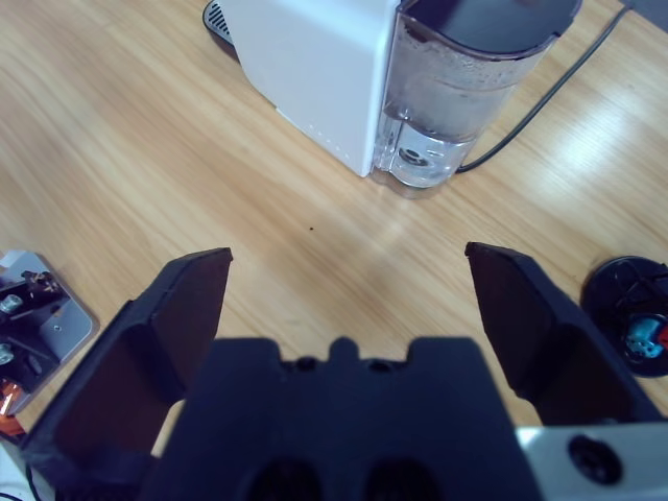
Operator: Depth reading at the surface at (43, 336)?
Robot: About 269 mm.
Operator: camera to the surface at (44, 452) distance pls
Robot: Estimated at 49 mm.
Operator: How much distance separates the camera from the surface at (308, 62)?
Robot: Maybe 229 mm.
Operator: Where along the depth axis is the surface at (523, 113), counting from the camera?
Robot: I'd say 334 mm.
